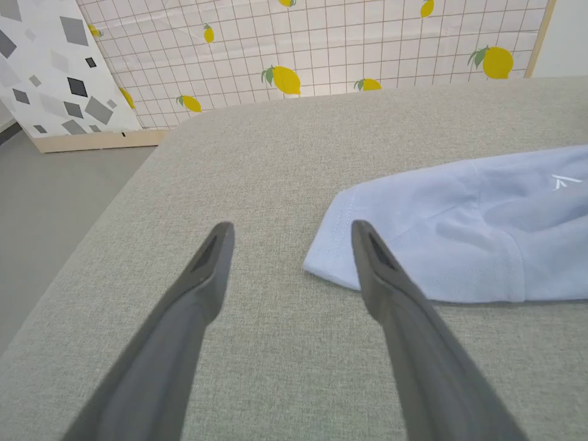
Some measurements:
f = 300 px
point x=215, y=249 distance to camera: 9.2 cm.
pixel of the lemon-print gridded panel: x=348, y=43
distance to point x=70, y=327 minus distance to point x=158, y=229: -5.4 cm.
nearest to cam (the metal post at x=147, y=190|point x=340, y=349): Not in this picture.
